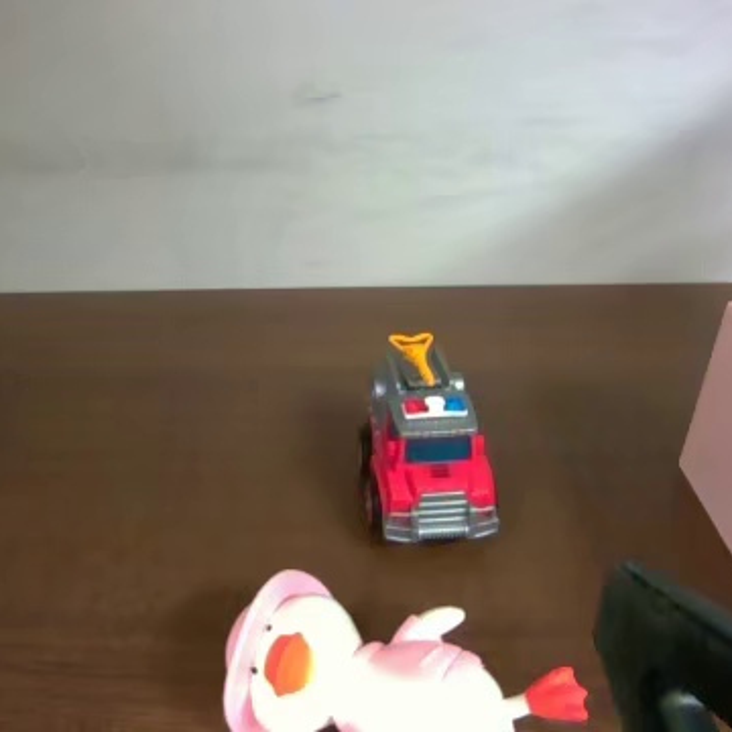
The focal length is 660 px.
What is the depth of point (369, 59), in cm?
53.1
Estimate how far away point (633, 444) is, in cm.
39.7
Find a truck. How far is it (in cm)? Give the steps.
Pixel: (425, 470)
Endpoints: (417, 336), (432, 539)
Size in pixels = √((432 − 417)² + (539 − 336)²) = 204 px
Physical size ≈ 11.0 cm
Depth = focal length × physical size ÷ size in pixels = 660 × 11.0 ÷ 204 = 35.6 cm
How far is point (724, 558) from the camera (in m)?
0.317
